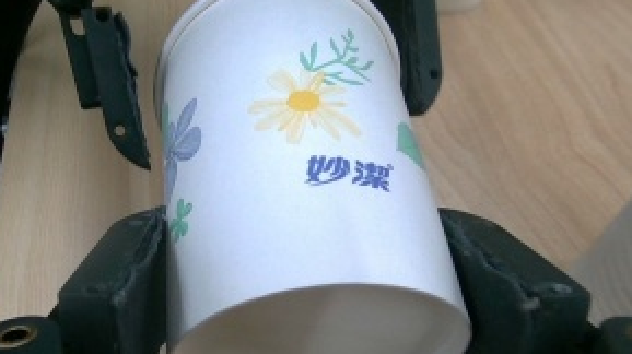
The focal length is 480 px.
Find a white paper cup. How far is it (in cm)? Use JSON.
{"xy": [318, 320], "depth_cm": 7.1}
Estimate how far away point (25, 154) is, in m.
0.288
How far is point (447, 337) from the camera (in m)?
0.077
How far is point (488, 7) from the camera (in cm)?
30.1
